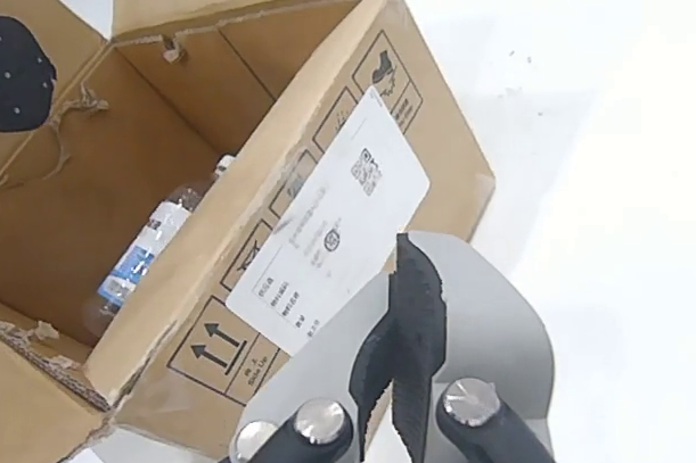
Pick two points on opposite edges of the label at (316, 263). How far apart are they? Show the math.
Real size ≈ 12.5 cm
Opposite edges: (266, 336), (404, 136)
Size in pixels = √((404 − 266)² + (336 − 136)²) = 243 px
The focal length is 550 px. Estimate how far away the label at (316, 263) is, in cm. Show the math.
Distance from the camera = focal length × real size ÷ size in pixels = 550 × 12.5 ÷ 243 = 28.3 cm
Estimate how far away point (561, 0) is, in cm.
45.3
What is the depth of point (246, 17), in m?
0.328
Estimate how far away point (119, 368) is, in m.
0.213
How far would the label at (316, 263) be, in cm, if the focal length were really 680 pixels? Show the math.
Distance from the camera = focal length × real size ÷ size in pixels = 680 × 12.5 ÷ 243 = 35.0 cm
